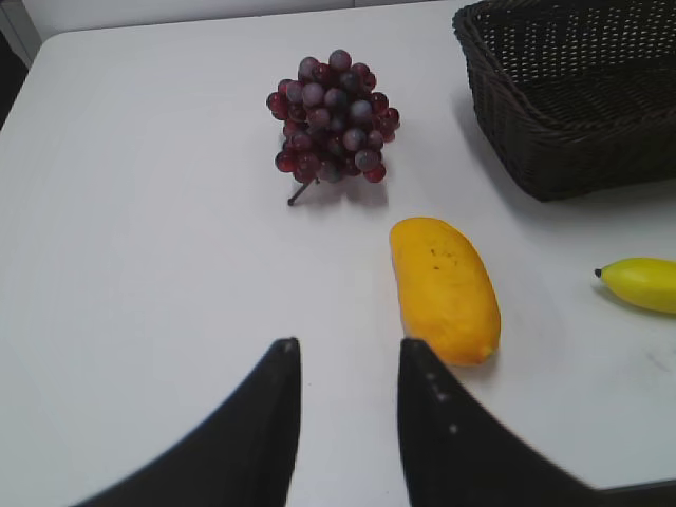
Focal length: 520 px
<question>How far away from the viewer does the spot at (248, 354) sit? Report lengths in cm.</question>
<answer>Roughly 35.5 centimeters.</answer>
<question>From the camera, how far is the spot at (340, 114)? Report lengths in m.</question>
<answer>Roughly 0.410 meters.</answer>
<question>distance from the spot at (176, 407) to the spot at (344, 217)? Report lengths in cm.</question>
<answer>Roughly 19.3 centimeters.</answer>
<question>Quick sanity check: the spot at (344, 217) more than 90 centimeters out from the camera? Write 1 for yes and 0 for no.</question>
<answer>0</answer>
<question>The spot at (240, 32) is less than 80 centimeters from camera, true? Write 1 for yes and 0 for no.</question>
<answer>1</answer>
